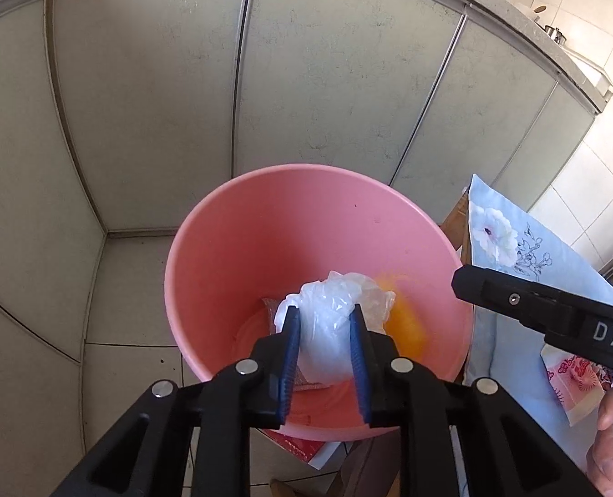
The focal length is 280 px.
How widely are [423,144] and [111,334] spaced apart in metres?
0.882

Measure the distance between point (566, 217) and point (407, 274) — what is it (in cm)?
103.6

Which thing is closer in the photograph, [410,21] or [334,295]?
[334,295]

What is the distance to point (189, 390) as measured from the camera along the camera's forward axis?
0.074m

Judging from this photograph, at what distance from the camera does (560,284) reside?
0.236m

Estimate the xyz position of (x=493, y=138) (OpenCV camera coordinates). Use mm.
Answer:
(501, -300, 593)

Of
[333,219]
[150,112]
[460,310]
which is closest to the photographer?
[460,310]

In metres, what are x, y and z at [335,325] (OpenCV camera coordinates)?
(0.012, 0.032, 0.113)

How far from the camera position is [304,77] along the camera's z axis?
43.6 centimetres

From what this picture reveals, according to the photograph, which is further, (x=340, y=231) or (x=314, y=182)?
(x=340, y=231)

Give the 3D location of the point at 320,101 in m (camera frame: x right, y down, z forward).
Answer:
(0.023, -0.281, 0.482)

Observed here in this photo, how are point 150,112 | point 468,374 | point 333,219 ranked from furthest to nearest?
point 150,112 > point 333,219 > point 468,374

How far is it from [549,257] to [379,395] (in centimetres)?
33.9

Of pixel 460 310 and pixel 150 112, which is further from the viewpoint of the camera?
pixel 150 112

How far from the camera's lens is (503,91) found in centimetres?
47.1

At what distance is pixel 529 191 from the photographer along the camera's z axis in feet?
2.685

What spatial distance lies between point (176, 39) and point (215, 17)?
2.92 inches

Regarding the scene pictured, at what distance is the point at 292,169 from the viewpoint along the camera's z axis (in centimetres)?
24.2

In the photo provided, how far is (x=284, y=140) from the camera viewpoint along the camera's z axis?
54.5 cm

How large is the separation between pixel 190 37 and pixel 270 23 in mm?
134

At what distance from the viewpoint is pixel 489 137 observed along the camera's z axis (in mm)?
593

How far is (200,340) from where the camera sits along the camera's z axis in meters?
0.166

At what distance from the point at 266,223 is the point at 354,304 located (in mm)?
171
